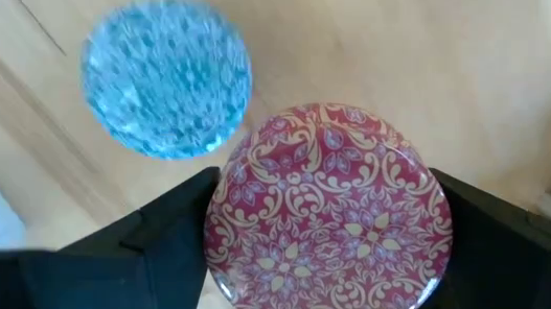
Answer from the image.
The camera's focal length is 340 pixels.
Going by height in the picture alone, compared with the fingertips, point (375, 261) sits lower.
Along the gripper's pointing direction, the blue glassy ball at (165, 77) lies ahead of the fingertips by 2.3cm.
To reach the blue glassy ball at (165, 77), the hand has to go left.
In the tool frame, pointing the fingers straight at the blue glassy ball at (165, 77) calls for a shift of 5.6cm left and 2.9cm up.
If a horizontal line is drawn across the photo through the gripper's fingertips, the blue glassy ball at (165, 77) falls above it.
